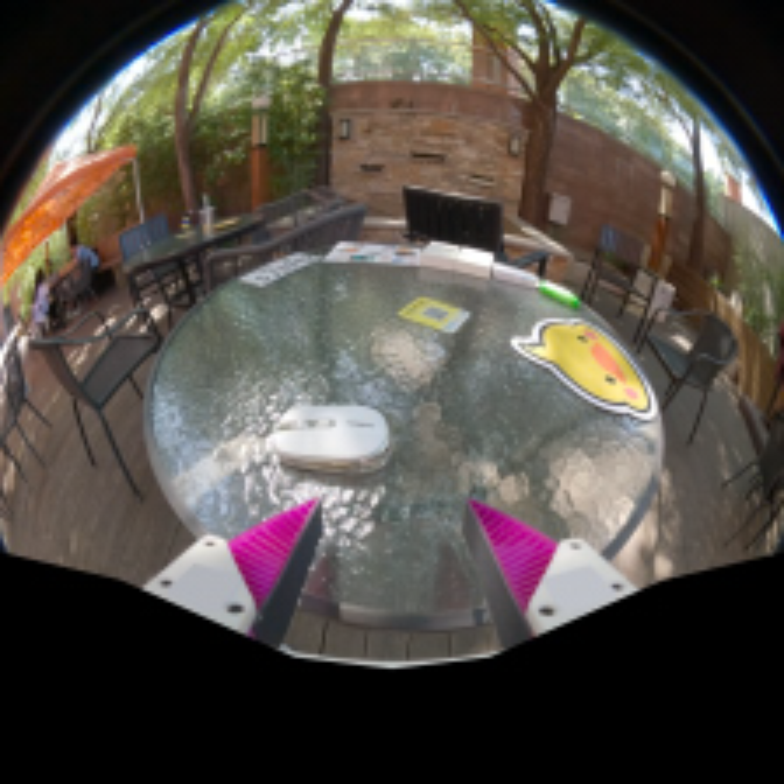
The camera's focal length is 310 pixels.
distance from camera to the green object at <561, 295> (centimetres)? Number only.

54

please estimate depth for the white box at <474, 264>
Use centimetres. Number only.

58

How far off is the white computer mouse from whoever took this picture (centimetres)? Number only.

24

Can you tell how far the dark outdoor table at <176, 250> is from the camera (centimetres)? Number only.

88

